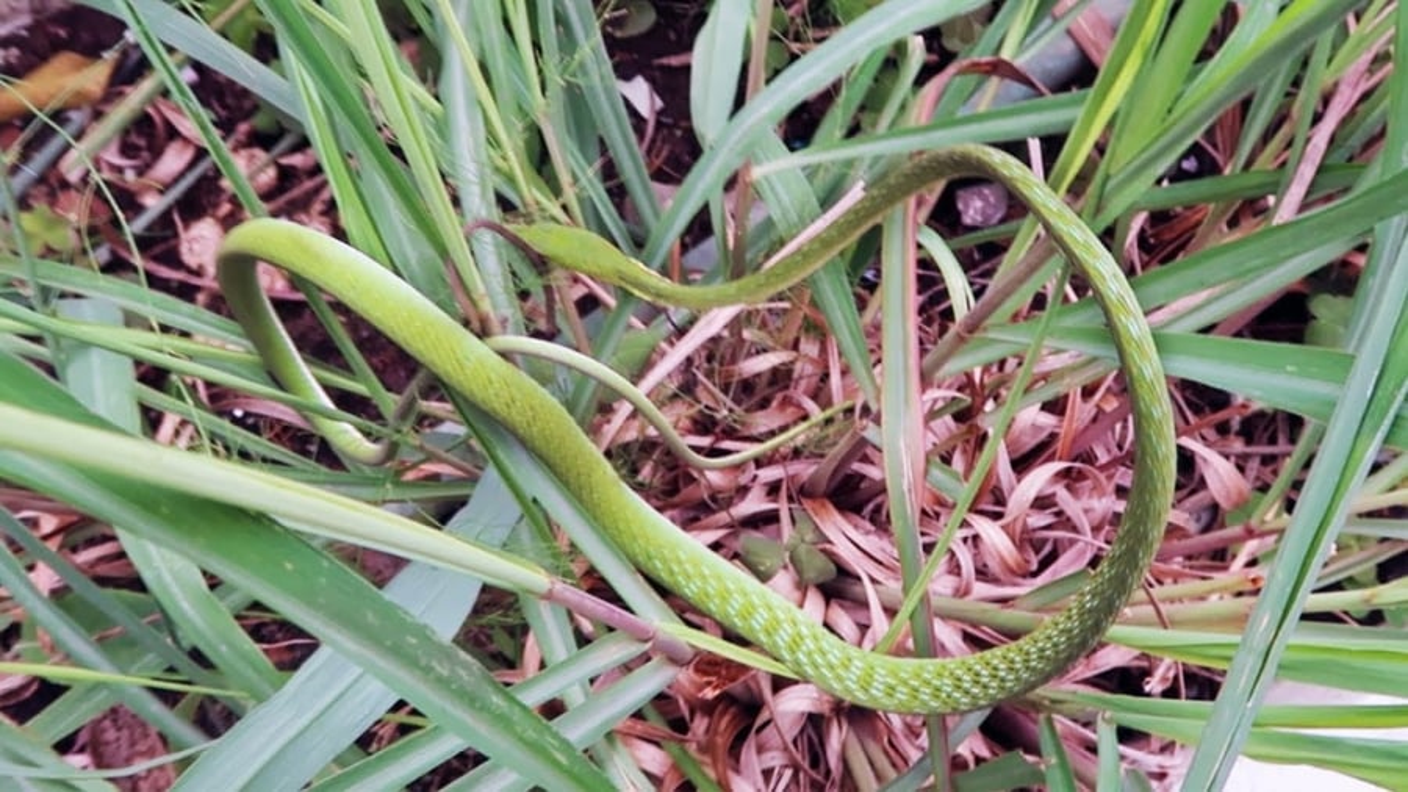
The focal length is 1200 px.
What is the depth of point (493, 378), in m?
0.35
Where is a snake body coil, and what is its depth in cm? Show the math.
Pixel: (657, 529)
Edges: (219, 279), (1158, 537)
Apparent size = √((1158 - 219)² + (537 - 279)²) = 974 px
Actual size ≈ 28.0 cm
Distance from the camera = focal length · actual size / apparent size = 1200 · 28.0 / 974 = 34.5 cm
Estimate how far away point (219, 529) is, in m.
0.25
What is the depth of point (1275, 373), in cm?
32.2
